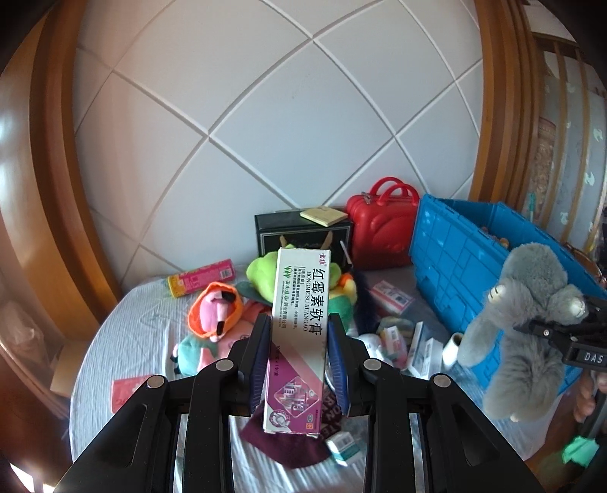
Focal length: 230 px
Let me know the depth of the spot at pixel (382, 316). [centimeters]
Seen from the camera, the spot at pixel (382, 316) lies at a depth of 55.5 cm.
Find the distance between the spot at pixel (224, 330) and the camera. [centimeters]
The depth of the spot at pixel (224, 330) is 43.9 cm.
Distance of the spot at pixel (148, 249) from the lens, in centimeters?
The estimated depth of the spot at pixel (148, 249) from the camera is 69.0 cm.
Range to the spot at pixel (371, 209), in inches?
The depth of the spot at pixel (371, 209) is 25.5 in.
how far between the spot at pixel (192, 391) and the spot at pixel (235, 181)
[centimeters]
The Euclidean distance from the spot at pixel (192, 391) to the spot at pixel (235, 181) measures 67.1 cm.
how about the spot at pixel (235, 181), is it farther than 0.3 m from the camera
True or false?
True
